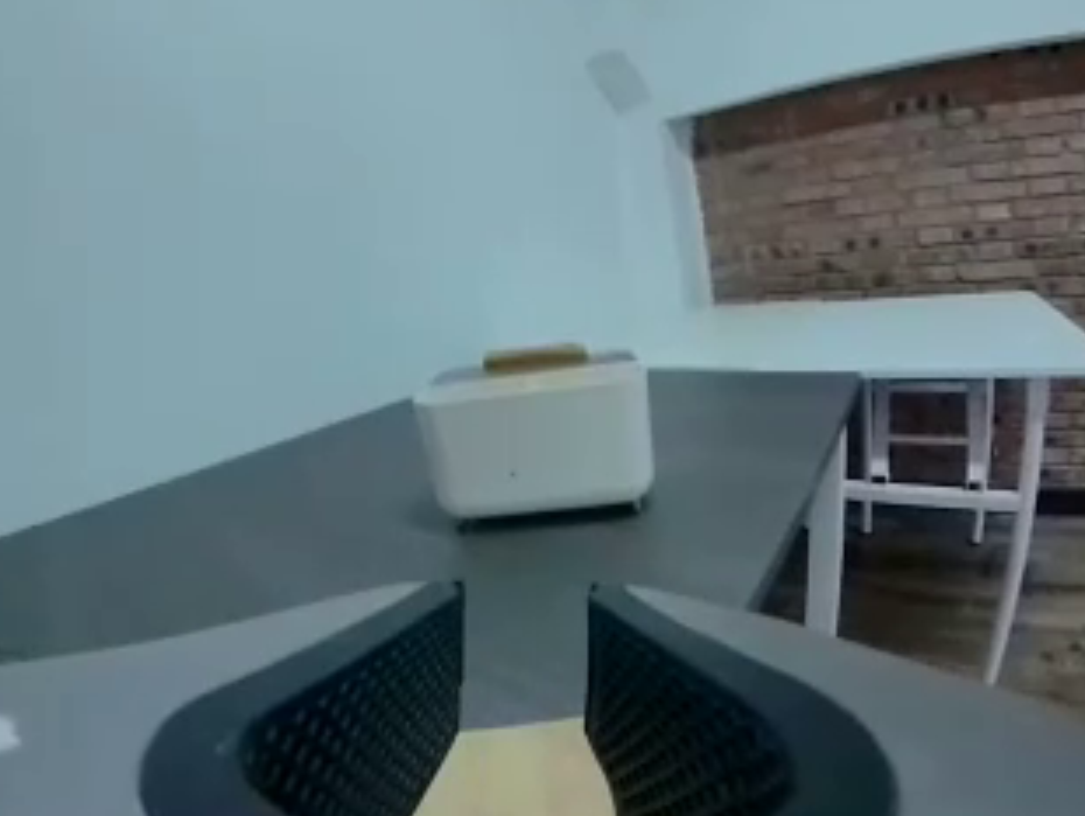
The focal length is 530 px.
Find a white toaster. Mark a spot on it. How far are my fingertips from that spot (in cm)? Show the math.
Where the fingertips would meet: pixel (504, 599), depth ~ 10.7 cm
White toaster: pixel (537, 432), depth ~ 44.0 cm
Forward = object depth - fingertip depth = 44.0 - 10.7 = 33.3 cm
Right of the fingertips ~ 0.7 cm
Down from the fingertips ~ 1.6 cm
Distance = sqrt(forward**2 + right**2 + down**2) = sqrt(33.3**2 + 0.7**2 + 1.6**2) = 33.3 cm
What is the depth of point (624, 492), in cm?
45.0
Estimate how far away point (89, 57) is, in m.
0.593
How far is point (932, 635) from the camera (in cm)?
100.4
